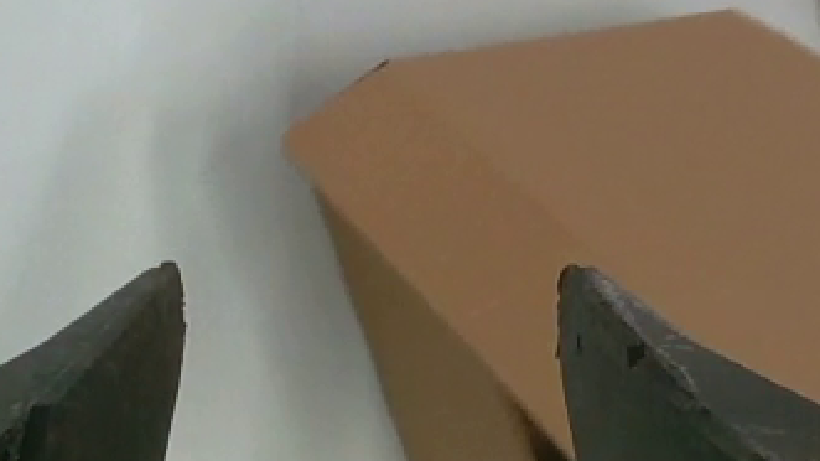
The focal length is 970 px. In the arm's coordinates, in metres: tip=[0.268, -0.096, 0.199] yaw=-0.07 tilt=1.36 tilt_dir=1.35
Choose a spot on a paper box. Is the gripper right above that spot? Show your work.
Paper box: pixel (692, 197)
Spot straight below the gripper: (3, 454)
Offset right in the picture ≈ 0.194 m
Offset up in the picture ≈ 0.092 m
Picture right, in the arm's axes = (cos(yaw), sin(yaw)) = (cos(-0.07), sin(-0.07)) = (0.998, -0.070)
Picture up, in the arm's axes = (-sin(yaw), cos(yaw)) = (0.070, 0.998)
Move = offset right × picture right + offset up × picture up = 0.194 × (0.998, -0.070) + 0.092 × (0.070, 0.998) = (0.200, 0.078) m
Goal = tip + move = (0.268, -0.096) + (0.200, 0.078) = (0.468, -0.018) m
Length of the move = √(0.200² + 0.078²) = 0.215 m
Lined up (within 0.02 m)? 0.215 ≥ 0.02, so no
